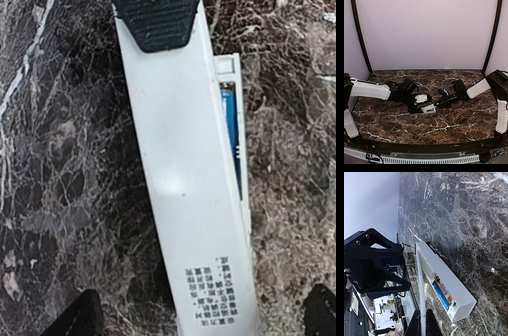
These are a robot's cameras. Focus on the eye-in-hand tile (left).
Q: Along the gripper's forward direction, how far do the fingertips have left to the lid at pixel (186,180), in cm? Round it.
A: 3 cm ahead.
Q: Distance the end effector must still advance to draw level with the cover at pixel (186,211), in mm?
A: Close to 23 mm.
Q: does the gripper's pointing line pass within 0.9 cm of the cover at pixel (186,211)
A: No
